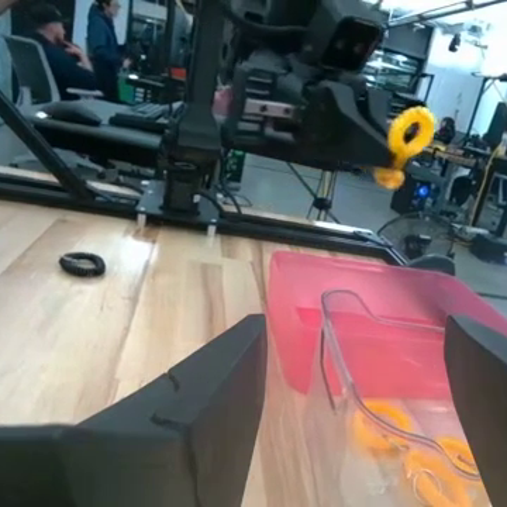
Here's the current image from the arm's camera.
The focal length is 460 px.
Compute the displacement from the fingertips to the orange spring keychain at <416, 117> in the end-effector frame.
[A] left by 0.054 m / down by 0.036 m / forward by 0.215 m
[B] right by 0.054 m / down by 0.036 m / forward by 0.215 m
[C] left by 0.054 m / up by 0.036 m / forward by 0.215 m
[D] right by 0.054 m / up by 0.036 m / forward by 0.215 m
[D] right by 0.054 m / up by 0.036 m / forward by 0.215 m
